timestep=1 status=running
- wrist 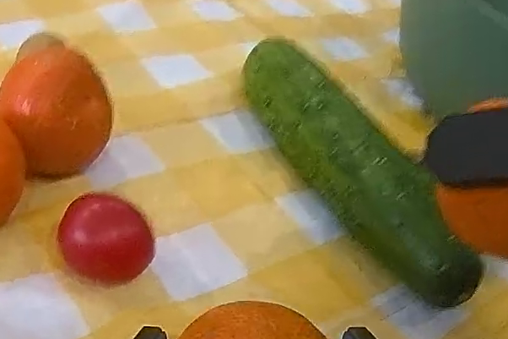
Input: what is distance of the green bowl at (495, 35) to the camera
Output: about 264 mm
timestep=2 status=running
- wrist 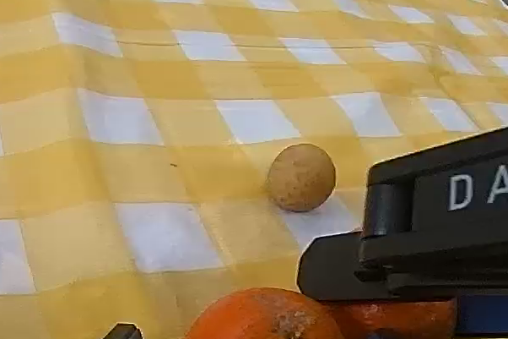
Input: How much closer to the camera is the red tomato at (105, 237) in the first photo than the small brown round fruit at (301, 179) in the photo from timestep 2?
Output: 39 mm
